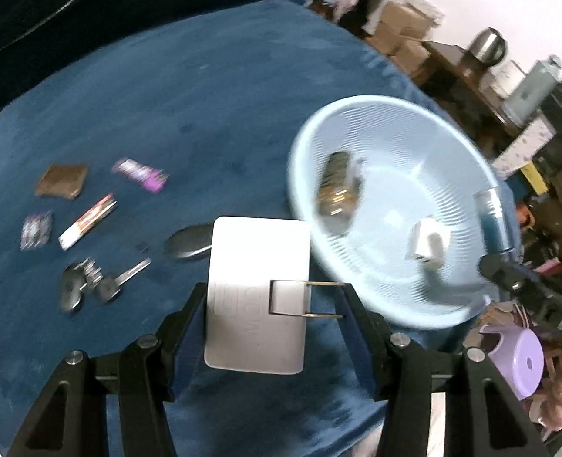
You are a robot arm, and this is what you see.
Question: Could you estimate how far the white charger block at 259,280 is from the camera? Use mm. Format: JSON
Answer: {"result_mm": 107}

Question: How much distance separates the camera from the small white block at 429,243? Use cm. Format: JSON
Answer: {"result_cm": 26.3}

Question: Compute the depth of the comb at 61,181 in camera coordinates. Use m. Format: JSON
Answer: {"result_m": 0.273}

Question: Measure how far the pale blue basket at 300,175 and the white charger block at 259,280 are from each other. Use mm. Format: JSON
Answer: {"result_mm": 133}

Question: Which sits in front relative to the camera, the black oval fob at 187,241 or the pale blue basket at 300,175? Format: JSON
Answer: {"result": "pale blue basket"}

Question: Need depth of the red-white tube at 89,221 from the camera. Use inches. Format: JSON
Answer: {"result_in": 9.9}

